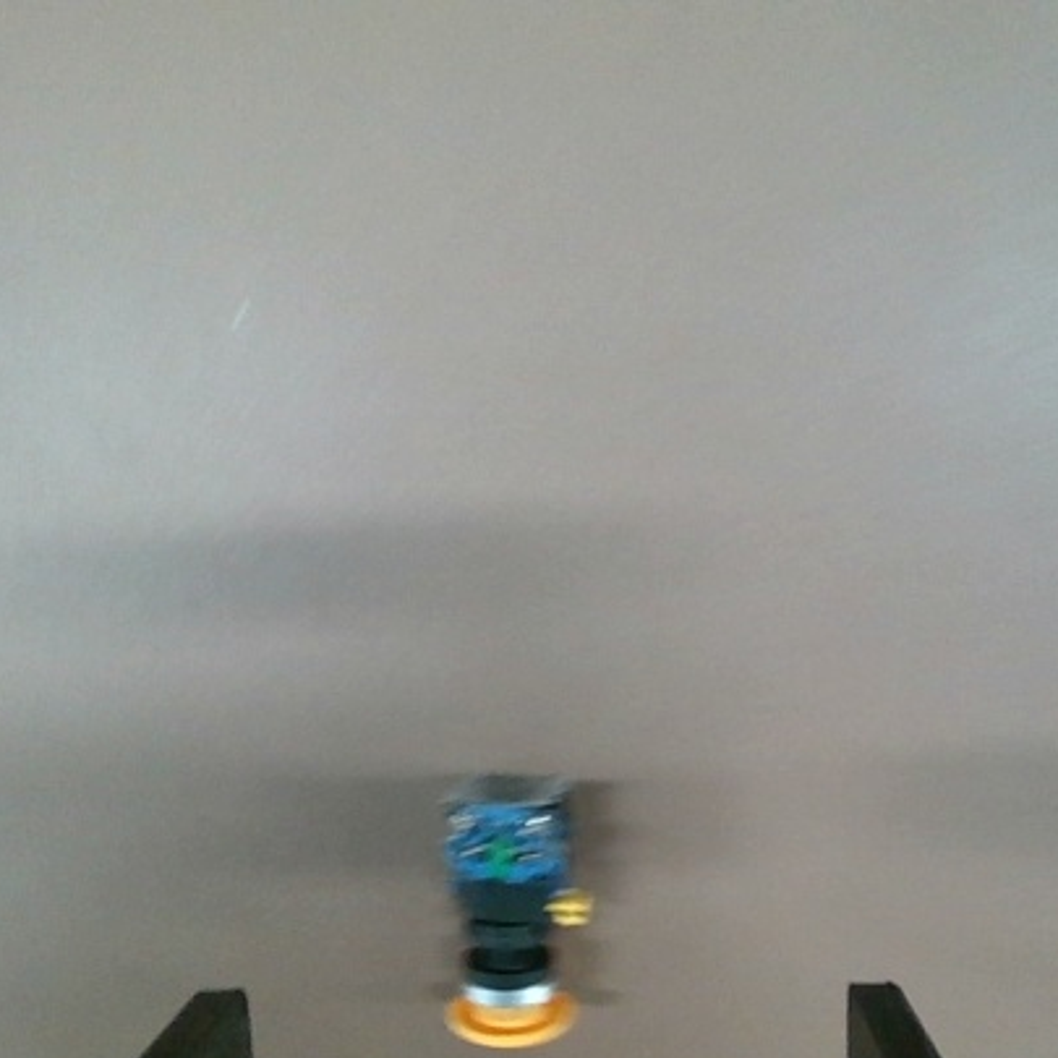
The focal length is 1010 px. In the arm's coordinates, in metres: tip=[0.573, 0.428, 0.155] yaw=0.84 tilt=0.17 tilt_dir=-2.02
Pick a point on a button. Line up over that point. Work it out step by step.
Button: at (505, 918)
Where the gripper would land: (660, 741)
Offset right in the image ≈ -0.043 m
Offset up in the image ≈ -0.048 m
Image right, in the arm's axes = (cos(yaw), sin(yaw)) = (cos(0.84), sin(0.84)) = (0.667, 0.745)
Image up, in the arm's axes = (-sin(yaw), cos(yaw)) = (-0.745, 0.667)
Move = offset right × image right + offset up × image up = -0.043 × (0.667, 0.745) + (-0.048) × (-0.745, 0.667) = (0.007, -0.064) m
Target = tip + move = (0.573, 0.428) + (0.007, -0.064) = (0.580, 0.364) m
Distance to move = √(0.007² + (-0.064)²) = 0.064 m
Lined up already (within 0.02 m)? 0.064 ≥ 0.02, so no
